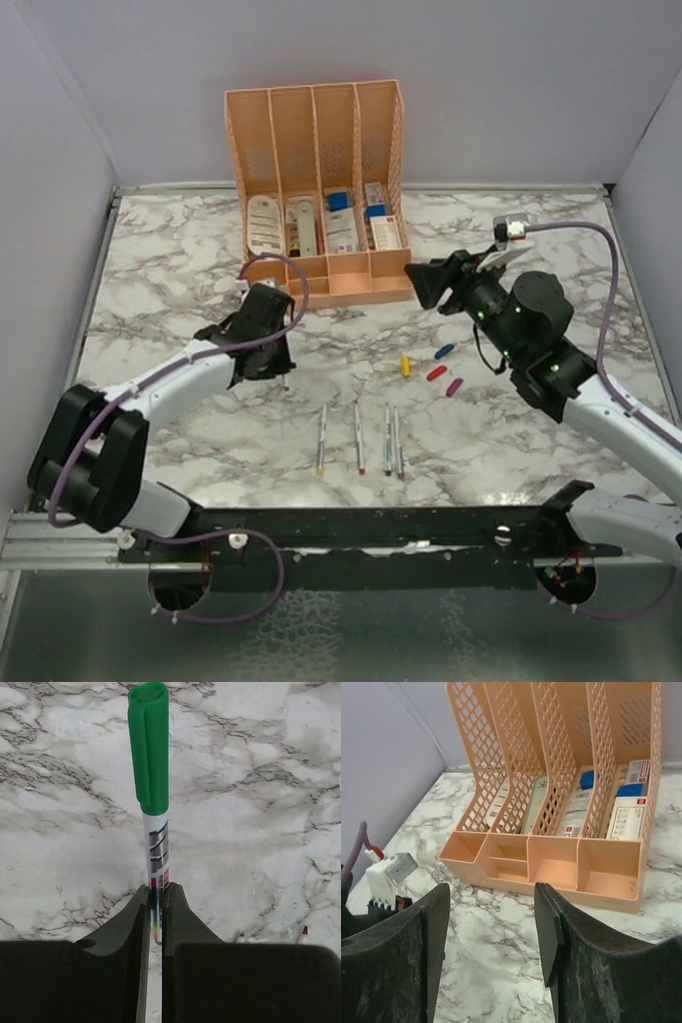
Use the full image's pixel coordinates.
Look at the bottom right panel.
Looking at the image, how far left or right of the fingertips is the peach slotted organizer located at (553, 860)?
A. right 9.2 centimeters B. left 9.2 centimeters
A
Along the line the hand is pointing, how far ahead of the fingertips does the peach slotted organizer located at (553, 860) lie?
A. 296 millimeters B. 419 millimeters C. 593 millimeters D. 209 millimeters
D
